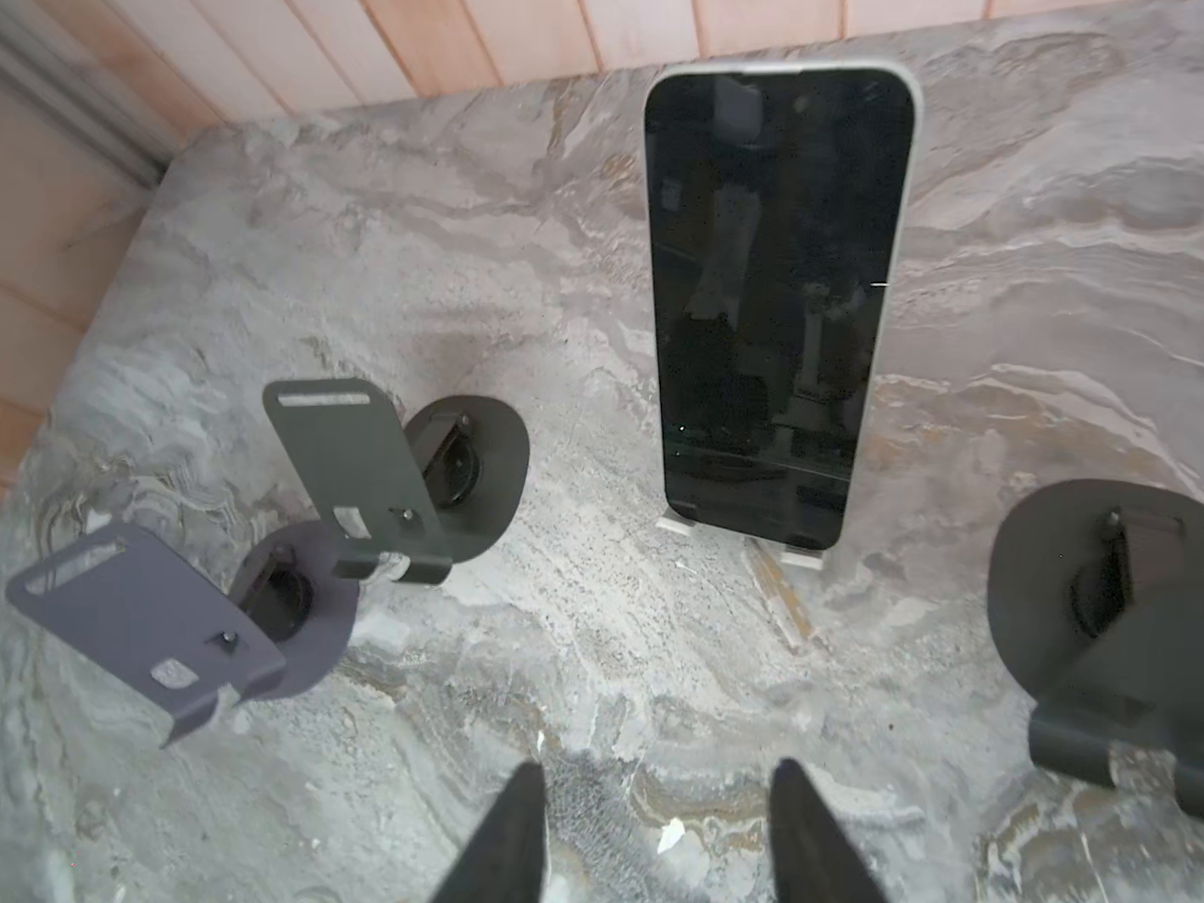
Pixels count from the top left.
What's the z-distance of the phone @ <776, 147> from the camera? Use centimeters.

The camera is 14.4cm from the phone @ <776, 147>.

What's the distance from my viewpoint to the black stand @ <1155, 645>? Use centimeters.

The camera is 13.2cm from the black stand @ <1155, 645>.

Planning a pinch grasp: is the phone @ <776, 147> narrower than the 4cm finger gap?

no

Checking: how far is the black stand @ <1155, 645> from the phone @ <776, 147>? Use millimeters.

Around 144mm.

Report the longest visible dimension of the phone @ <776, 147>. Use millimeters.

My estimate is 144mm.

